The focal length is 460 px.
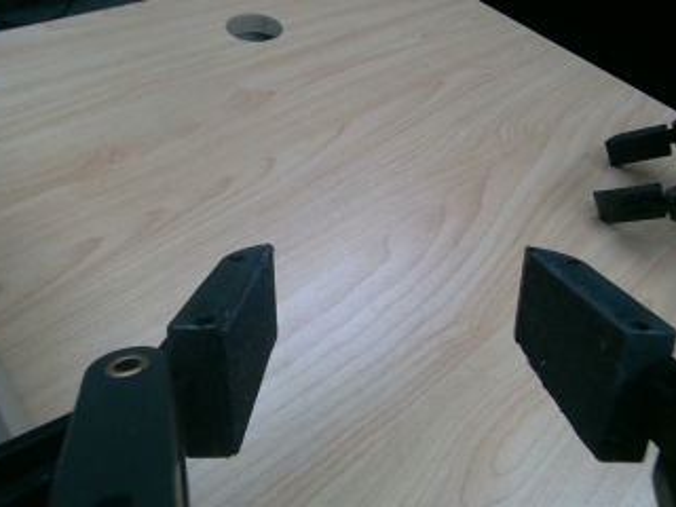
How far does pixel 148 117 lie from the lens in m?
0.32

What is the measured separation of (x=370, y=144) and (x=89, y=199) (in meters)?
0.18

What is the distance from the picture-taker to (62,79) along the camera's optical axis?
1.100 feet

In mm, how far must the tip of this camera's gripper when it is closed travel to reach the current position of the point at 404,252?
162

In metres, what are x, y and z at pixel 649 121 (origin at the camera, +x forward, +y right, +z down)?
(0.389, 0.272, -0.115)

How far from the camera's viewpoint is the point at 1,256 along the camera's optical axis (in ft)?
0.80

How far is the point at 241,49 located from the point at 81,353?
0.28m

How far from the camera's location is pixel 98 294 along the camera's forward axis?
23.6 cm

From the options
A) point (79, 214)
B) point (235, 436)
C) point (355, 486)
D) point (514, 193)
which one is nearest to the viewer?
point (235, 436)

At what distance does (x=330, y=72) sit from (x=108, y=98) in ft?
0.55

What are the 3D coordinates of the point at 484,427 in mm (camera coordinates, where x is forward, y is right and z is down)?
(215, 70, 83)

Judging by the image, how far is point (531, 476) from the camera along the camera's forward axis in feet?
0.67

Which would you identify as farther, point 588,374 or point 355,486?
point 355,486

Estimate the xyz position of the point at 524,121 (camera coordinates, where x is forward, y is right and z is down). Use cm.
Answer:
(36.7, 15.2, -10.7)

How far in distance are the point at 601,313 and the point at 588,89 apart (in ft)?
1.36

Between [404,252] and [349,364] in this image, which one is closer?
[349,364]

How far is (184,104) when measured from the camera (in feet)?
1.10

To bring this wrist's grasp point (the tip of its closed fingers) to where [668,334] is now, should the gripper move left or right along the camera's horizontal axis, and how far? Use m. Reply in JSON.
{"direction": "right", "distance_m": 0.035}

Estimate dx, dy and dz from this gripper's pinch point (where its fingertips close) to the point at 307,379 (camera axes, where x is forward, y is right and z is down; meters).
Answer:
(0.108, -0.028, 0.053)

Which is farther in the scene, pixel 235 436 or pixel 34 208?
pixel 34 208

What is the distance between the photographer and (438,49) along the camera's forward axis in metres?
0.42

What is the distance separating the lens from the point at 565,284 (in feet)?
0.27

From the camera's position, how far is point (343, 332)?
0.778ft

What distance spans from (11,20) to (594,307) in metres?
1.87

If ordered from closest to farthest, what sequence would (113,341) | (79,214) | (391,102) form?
1. (113,341)
2. (79,214)
3. (391,102)

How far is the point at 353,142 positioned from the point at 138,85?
165 mm

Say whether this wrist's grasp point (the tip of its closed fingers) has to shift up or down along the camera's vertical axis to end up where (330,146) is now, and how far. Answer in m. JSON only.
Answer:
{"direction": "up", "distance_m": 0.082}
